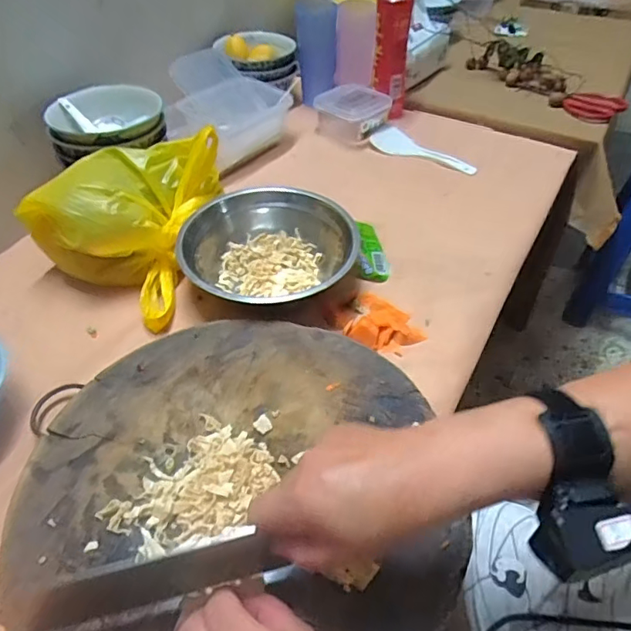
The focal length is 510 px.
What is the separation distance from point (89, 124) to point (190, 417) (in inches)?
18.45

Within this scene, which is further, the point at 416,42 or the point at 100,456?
the point at 416,42

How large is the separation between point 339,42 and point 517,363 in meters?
0.978

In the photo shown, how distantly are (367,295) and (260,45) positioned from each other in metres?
0.604

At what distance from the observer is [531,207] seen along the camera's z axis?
0.757 metres

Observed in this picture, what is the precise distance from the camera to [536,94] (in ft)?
3.202

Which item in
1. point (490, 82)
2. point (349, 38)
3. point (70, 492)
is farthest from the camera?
point (490, 82)

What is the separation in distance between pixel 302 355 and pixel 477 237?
0.337 m

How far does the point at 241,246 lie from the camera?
67.3cm

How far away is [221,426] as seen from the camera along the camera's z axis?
1.504 ft

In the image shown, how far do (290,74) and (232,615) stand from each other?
2.884 feet

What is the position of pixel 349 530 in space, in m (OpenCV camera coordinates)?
(0.018, 0.116, 0.277)

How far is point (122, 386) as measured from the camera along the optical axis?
0.489m

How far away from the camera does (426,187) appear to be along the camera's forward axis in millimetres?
793

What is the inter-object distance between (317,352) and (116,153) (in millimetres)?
365

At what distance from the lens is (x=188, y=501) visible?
402 mm

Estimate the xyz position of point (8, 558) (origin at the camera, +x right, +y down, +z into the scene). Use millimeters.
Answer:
(-232, 184, 387)

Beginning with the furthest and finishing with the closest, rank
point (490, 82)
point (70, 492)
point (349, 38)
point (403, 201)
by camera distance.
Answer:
point (490, 82) > point (349, 38) > point (403, 201) > point (70, 492)

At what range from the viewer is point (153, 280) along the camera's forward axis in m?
0.613

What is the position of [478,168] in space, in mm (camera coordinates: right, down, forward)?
(263, -237, 825)

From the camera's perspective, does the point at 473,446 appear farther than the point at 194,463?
No

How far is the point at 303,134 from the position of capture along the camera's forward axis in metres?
0.881

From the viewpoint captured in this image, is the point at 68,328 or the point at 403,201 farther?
the point at 403,201
